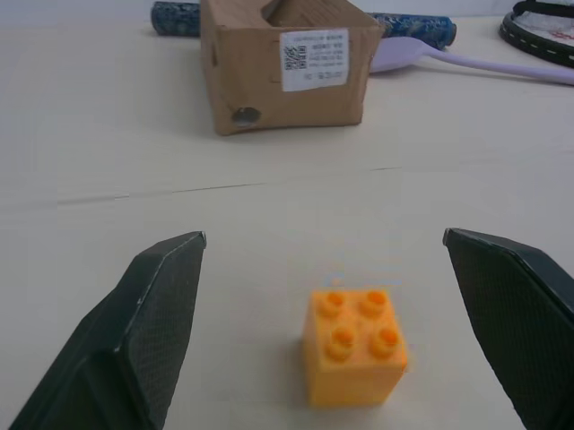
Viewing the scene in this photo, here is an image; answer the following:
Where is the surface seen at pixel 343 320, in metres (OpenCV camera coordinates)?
(0.021, 0.038, 0.129)

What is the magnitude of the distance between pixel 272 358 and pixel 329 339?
3.3 cm

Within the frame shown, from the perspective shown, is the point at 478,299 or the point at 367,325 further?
the point at 367,325

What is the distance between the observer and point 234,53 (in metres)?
0.252

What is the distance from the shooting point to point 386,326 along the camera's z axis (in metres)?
0.129

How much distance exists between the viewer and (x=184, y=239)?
0.090 meters

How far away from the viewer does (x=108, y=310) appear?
61 millimetres

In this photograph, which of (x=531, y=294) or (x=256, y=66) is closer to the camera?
(x=531, y=294)

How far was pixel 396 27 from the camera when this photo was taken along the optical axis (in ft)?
1.505

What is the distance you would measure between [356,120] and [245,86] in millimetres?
103

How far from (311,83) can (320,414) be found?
230 mm

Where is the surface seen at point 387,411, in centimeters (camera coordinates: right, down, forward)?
(4.0, 7.7, 13.7)

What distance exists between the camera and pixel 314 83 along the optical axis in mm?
277

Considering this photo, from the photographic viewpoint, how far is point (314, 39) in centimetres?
25.9

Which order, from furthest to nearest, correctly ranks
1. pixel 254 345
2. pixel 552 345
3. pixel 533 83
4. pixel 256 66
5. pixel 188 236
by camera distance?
pixel 533 83 → pixel 256 66 → pixel 254 345 → pixel 188 236 → pixel 552 345

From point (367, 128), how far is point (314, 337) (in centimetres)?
21.9

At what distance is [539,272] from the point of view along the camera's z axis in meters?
0.067

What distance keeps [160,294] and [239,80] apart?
9.02 inches

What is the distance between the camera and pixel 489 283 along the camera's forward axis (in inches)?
3.09

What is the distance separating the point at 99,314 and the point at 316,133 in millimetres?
253

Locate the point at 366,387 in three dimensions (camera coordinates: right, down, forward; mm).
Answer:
(29, 64, 130)

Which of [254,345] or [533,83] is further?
[533,83]

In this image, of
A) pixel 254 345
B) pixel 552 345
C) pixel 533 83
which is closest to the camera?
pixel 552 345
